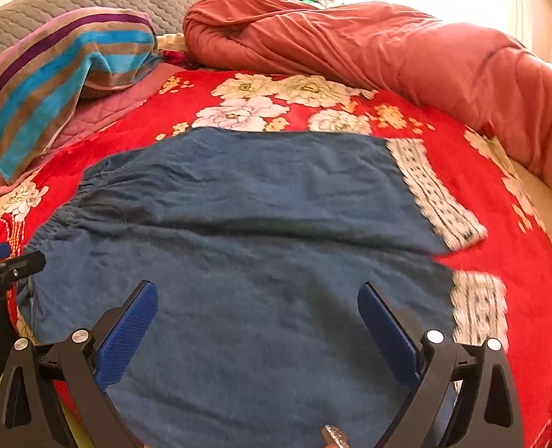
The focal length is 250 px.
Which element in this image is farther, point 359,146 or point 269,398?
point 359,146

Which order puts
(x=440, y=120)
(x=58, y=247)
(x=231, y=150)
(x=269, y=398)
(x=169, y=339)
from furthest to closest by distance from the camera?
(x=440, y=120), (x=231, y=150), (x=58, y=247), (x=169, y=339), (x=269, y=398)

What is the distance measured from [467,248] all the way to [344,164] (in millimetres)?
183

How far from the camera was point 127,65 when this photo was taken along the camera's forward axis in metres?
0.46

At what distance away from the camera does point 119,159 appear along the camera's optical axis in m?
0.29

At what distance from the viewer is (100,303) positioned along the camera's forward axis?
0.528ft

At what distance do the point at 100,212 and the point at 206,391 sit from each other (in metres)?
0.22

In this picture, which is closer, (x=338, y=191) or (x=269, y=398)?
(x=269, y=398)

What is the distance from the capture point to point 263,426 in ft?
0.36

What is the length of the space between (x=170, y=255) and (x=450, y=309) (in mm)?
246

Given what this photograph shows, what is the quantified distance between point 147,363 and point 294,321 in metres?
0.11

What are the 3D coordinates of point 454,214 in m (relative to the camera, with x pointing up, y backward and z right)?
(0.009, -0.237, 0.213)

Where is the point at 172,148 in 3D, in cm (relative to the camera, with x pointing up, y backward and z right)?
(9.4, -27.6, -12.8)

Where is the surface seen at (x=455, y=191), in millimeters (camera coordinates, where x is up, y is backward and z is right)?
(40, -265, 244)

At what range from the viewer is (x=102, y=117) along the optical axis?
0.47m

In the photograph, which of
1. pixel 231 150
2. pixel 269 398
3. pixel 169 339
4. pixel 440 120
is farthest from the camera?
pixel 440 120

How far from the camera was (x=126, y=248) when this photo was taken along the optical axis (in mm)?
201

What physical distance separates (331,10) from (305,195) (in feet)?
2.05

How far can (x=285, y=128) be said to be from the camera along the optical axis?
0.35 metres

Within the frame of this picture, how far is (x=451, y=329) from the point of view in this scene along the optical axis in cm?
14.9

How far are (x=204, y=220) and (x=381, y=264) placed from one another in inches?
6.25

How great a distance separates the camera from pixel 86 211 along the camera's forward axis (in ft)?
0.75

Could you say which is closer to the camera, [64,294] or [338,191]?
[64,294]
